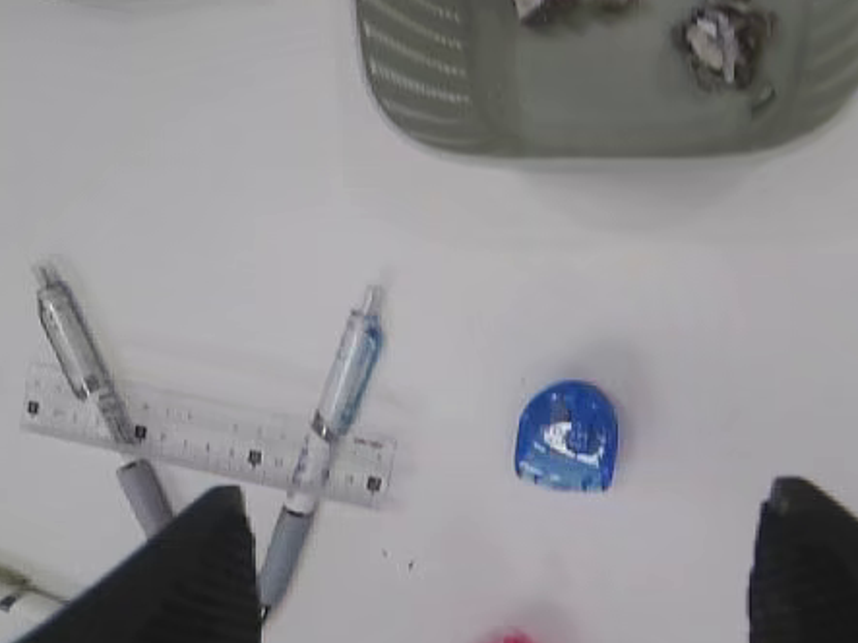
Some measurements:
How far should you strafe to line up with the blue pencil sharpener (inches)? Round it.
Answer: 1 inch right
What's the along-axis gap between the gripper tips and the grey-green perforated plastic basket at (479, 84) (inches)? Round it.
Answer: 11 inches
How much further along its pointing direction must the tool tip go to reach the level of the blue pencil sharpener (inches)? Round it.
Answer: 8 inches
